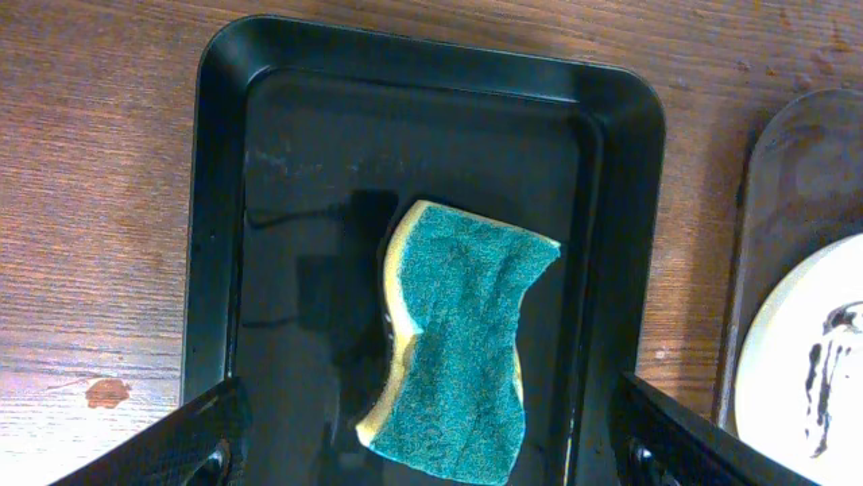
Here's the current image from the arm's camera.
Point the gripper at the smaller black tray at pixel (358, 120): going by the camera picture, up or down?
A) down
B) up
B
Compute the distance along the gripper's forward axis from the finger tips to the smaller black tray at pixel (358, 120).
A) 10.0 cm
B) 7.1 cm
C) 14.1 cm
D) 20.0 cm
C
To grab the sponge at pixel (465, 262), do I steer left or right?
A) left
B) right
B
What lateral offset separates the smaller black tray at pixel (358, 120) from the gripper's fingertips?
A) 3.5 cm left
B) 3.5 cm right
A
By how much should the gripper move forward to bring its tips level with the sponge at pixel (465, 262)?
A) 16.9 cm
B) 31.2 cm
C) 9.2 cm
C
